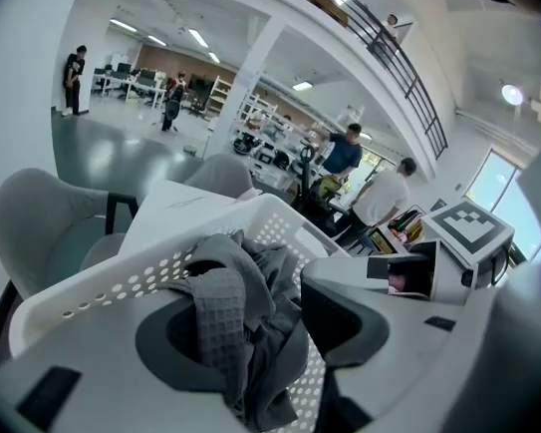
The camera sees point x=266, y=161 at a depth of 2.49 m.
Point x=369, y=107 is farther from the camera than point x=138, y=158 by 0.63 m.
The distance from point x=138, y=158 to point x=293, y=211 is 2.45 m.
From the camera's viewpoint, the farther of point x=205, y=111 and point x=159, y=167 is point x=205, y=111.
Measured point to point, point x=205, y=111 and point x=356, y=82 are 5.09 m apart.
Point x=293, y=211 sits 0.28 m from the camera.
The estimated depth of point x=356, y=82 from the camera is 1.69 m.
